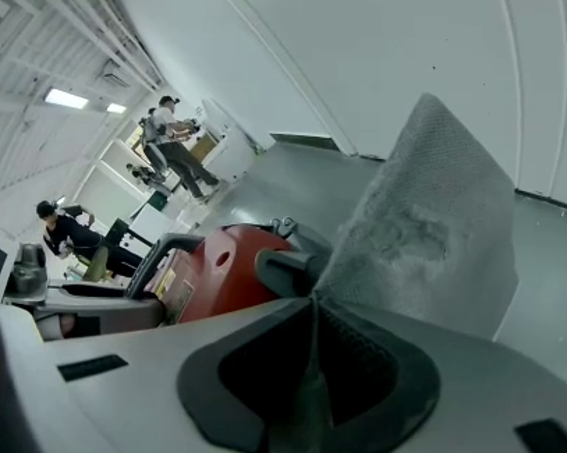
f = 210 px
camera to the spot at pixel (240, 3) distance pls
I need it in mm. 437
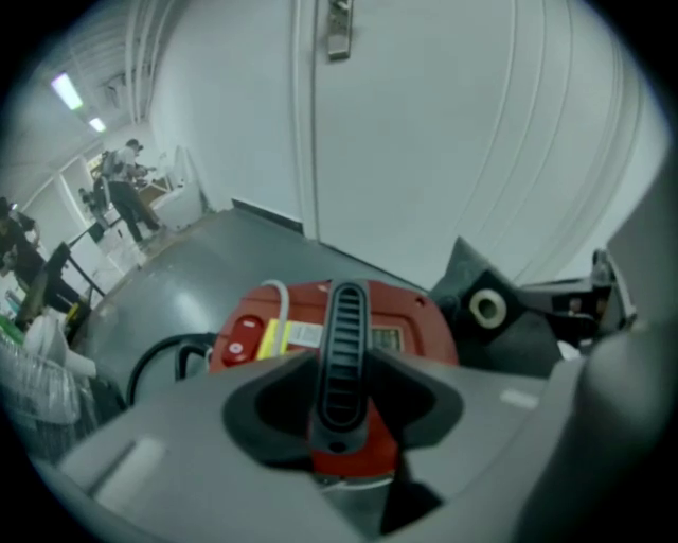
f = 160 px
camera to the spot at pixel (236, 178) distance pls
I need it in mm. 960
